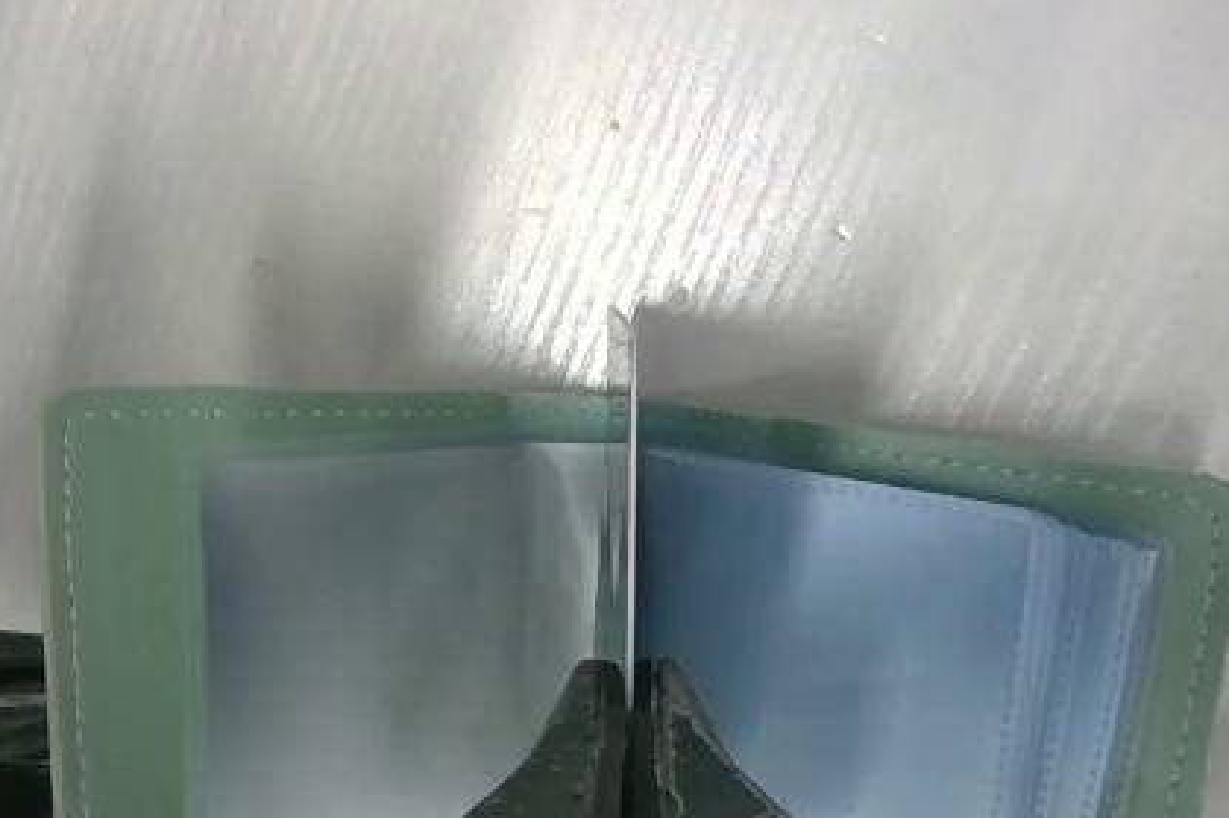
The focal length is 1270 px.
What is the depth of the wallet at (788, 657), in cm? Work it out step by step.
True size ~ 14.9 cm
Endpoints: (51, 647), (1221, 663)
Size in pixels = sqrt((1221 - 51)**2 + (663 - 647)**2) = 1170 px
Depth = focal length * true size / size in pixels = 1270 * 14.9 / 1170 = 16.2 cm
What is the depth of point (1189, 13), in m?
0.151
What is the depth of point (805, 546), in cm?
17.3
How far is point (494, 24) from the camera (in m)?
0.176
